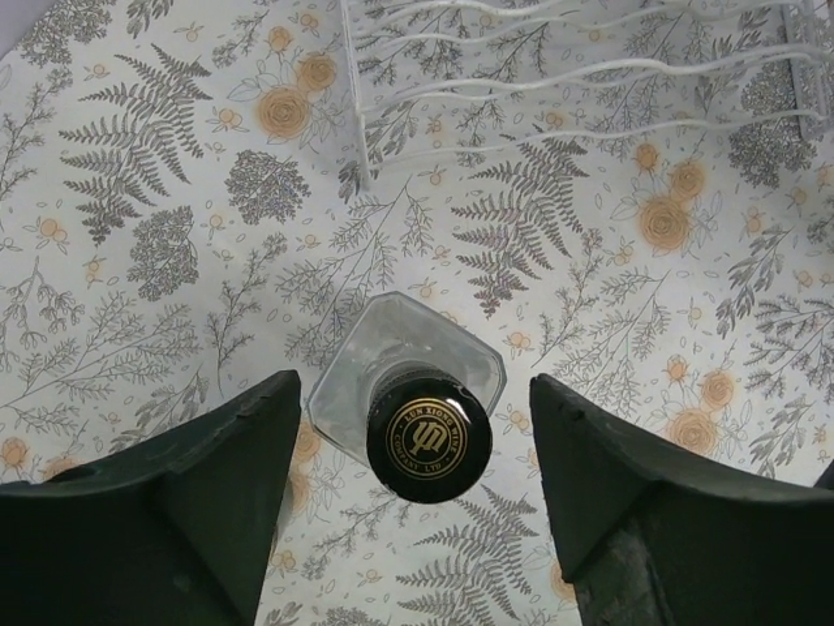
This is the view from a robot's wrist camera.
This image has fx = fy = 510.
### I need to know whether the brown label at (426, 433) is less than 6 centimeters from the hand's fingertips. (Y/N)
Y.

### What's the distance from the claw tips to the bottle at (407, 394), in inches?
Distance is 1.4 inches.

